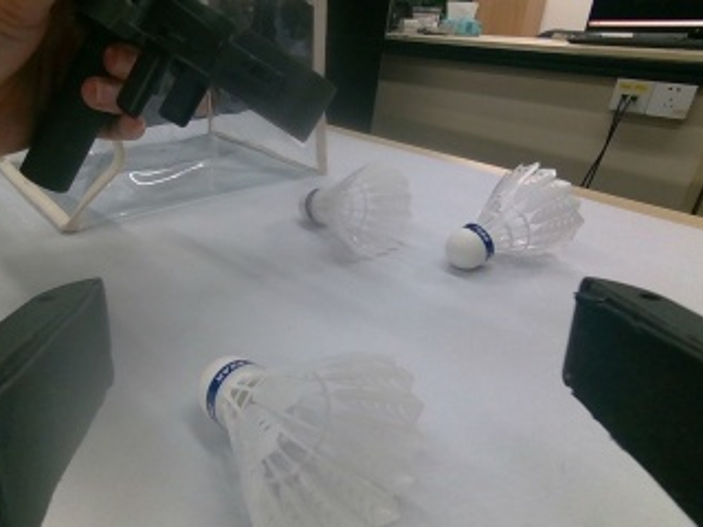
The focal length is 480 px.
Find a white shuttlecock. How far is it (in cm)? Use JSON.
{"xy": [528, 222], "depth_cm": 29.0}
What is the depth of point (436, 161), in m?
0.508
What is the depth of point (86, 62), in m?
0.208
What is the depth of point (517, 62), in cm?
144.3
